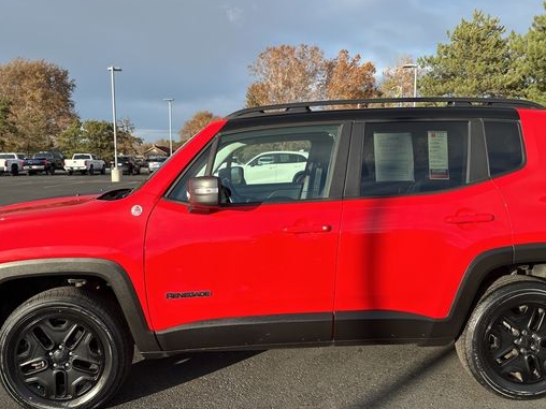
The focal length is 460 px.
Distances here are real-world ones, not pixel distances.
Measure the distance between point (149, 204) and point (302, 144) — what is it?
1.09 metres

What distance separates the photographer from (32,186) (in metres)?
24.0

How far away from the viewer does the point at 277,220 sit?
9.19 ft

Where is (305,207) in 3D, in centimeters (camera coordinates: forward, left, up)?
(285, -20, -2)

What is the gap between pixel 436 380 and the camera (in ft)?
10.7

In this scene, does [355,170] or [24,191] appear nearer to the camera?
[355,170]

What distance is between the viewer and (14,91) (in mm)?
65777

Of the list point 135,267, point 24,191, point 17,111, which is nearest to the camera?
point 135,267

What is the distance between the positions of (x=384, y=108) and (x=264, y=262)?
1.28 meters

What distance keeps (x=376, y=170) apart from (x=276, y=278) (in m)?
0.95

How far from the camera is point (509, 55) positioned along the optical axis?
92.6ft

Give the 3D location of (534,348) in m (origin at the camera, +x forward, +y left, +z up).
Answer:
(3.03, -1.73, -0.95)

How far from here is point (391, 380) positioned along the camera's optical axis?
10.7 ft

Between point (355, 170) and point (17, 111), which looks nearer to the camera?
point (355, 170)

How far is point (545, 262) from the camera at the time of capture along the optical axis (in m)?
2.95

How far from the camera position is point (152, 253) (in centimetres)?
278

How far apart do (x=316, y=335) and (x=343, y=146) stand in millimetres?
1215

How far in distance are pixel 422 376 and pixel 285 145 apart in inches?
76.0

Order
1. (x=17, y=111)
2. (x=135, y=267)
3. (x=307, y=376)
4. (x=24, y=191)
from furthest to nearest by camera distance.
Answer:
(x=17, y=111) > (x=24, y=191) > (x=307, y=376) > (x=135, y=267)

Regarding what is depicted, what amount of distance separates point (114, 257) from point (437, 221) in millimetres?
1976

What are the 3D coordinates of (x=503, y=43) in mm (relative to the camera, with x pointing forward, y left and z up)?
(27987, -14290, 9995)

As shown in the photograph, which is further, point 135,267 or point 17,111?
point 17,111

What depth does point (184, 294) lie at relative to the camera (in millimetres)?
2812
